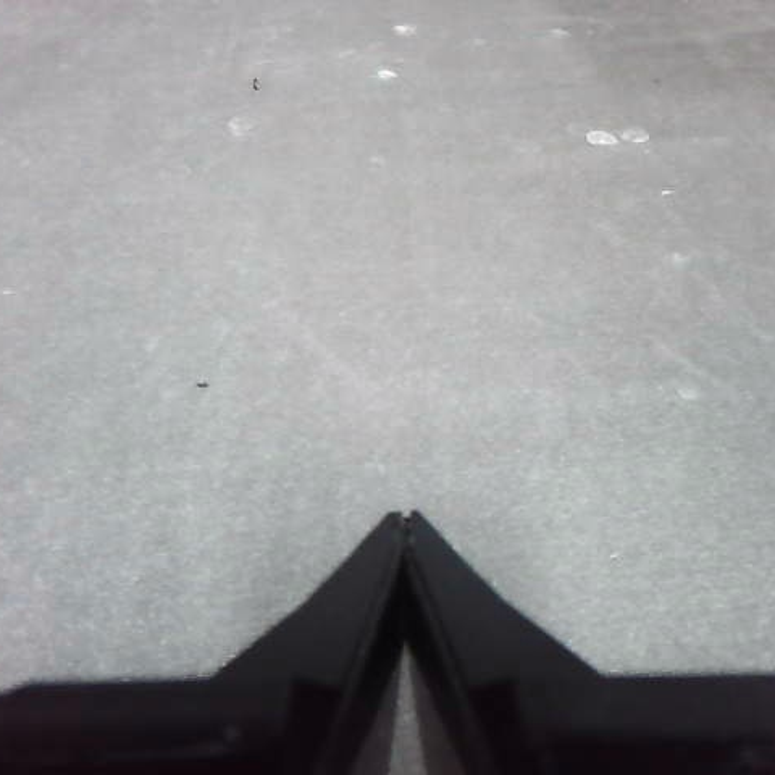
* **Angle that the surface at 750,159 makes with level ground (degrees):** 0
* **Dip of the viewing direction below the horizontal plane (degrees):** 46
